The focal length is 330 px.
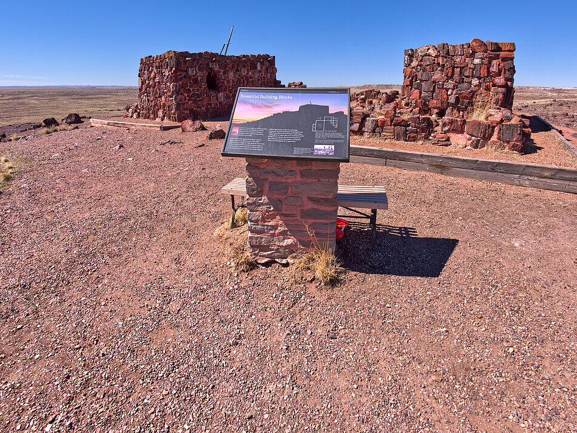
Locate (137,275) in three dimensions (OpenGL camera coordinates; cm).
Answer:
(-187, -73, -418)

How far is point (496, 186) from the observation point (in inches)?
276

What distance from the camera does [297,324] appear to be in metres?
3.28

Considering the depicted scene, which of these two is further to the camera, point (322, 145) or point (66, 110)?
point (66, 110)

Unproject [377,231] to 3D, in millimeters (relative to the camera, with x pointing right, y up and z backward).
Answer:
(1387, -228, -5054)

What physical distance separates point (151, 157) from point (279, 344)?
8.26m

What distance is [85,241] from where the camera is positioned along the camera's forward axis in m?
5.04

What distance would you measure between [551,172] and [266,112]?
6319mm

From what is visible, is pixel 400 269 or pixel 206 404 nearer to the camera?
pixel 206 404

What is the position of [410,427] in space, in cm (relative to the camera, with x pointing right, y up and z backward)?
(86, -147, -226)

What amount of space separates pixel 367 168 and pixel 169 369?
275 inches

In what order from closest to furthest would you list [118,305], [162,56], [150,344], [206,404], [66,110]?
1. [206,404]
2. [150,344]
3. [118,305]
4. [162,56]
5. [66,110]

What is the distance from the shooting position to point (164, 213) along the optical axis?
5976mm

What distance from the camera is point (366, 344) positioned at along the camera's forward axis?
2991 mm

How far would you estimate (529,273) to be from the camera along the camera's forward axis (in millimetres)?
3892

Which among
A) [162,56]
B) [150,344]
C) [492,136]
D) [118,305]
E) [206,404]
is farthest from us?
[162,56]

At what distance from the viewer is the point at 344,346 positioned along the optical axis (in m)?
3.00

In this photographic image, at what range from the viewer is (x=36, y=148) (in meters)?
11.1

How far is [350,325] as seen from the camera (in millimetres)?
3221

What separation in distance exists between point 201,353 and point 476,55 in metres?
11.8

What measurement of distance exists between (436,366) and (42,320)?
149 inches

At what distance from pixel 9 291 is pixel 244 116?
10.9 feet

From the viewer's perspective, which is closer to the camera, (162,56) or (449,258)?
(449,258)
